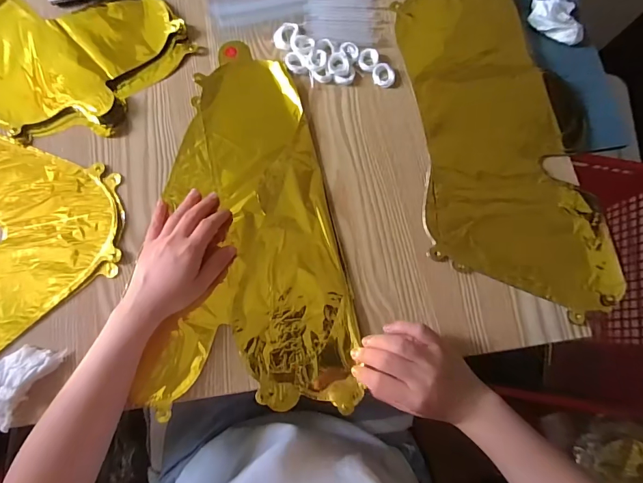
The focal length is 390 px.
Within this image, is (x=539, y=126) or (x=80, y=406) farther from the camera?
(x=539, y=126)

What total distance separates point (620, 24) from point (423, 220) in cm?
139.6

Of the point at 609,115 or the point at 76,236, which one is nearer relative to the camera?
the point at 76,236

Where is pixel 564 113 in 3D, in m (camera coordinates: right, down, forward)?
(0.296, -0.157, 0.519)

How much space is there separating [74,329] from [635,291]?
977mm

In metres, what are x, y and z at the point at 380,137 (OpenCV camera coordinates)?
(0.069, -0.125, 0.483)

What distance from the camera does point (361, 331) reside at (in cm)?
42.2

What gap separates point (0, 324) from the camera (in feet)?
1.274

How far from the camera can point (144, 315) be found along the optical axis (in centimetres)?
36.0

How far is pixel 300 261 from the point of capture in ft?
1.415

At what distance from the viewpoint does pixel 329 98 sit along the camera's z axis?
19.17 inches

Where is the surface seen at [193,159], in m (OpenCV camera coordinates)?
(-0.154, -0.097, 0.455)

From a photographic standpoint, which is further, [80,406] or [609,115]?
[609,115]

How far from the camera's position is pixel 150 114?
0.462 m

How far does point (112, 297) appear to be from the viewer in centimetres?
41.3

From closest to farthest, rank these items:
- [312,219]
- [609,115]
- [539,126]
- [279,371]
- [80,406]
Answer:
[80,406]
[279,371]
[312,219]
[539,126]
[609,115]

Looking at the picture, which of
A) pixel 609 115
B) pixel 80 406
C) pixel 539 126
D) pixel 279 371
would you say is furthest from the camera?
pixel 609 115

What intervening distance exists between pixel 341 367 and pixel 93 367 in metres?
0.238

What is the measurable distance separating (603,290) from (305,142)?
1.191 feet

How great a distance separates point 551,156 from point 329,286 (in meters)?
0.308

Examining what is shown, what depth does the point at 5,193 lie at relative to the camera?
0.425 meters

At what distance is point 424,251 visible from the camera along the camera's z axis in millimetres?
454

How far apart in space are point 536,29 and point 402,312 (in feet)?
1.363
